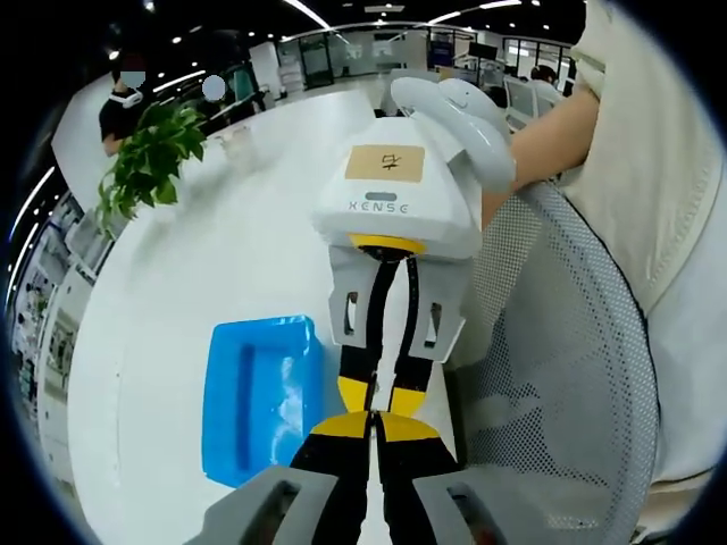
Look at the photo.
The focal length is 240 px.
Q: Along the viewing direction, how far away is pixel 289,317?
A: The camera is separated from pixel 289,317 by 21.9 cm.
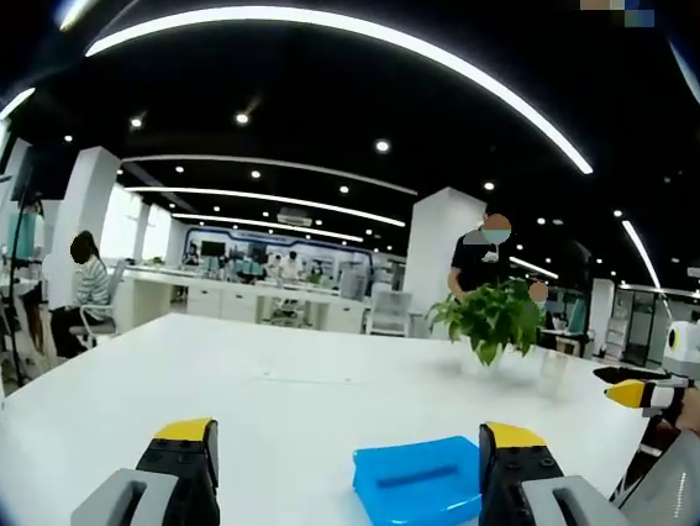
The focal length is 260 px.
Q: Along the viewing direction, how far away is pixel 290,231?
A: The camera is separated from pixel 290,231 by 549.9 cm.
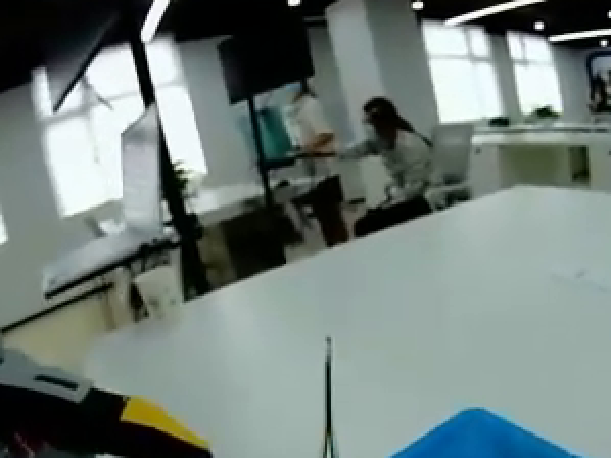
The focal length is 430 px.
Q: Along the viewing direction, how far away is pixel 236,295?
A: The camera is separated from pixel 236,295 by 70.4 cm.
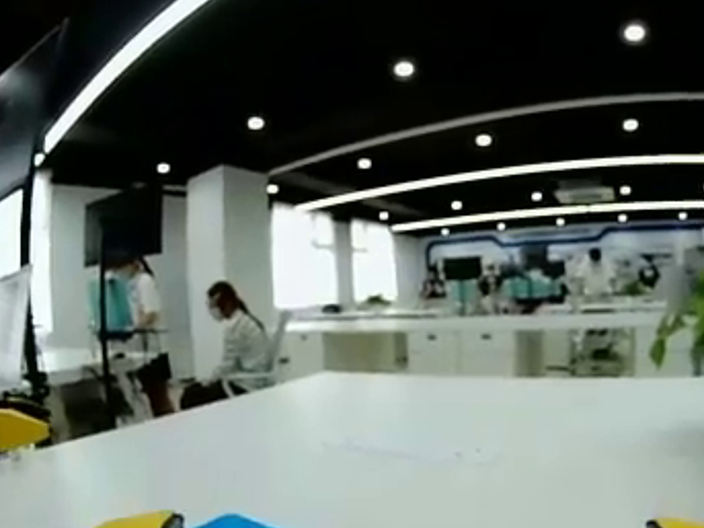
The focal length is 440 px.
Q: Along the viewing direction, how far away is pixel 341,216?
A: The camera is separated from pixel 341,216 by 520.3 cm.
